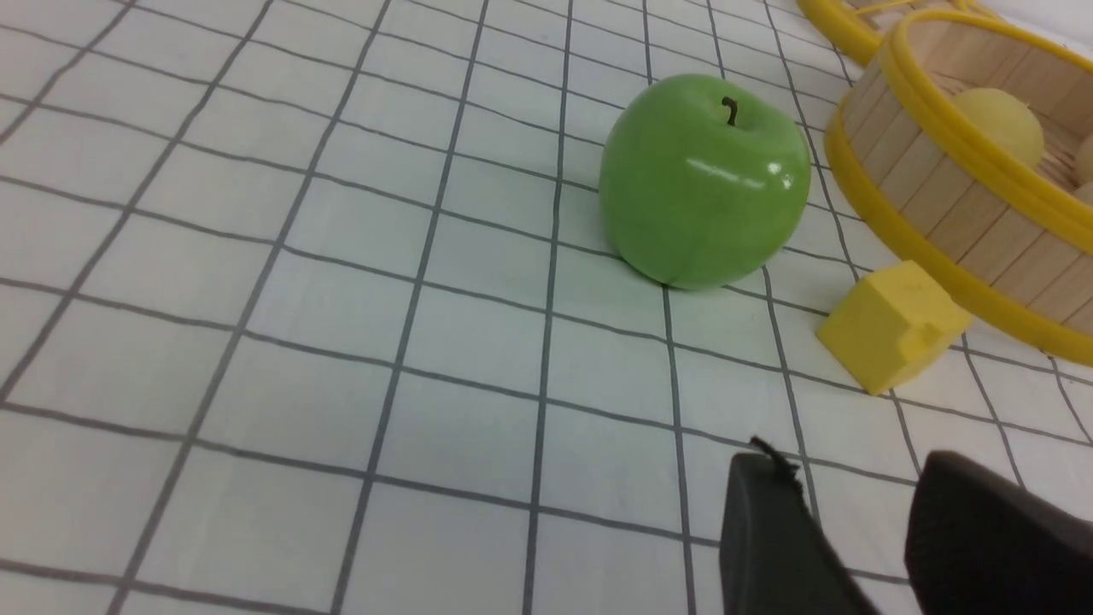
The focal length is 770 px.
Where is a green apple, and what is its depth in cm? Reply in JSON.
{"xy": [704, 167], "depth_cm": 26.3}
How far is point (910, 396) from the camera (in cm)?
30.9
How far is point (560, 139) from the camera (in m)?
0.357
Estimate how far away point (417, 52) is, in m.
0.369
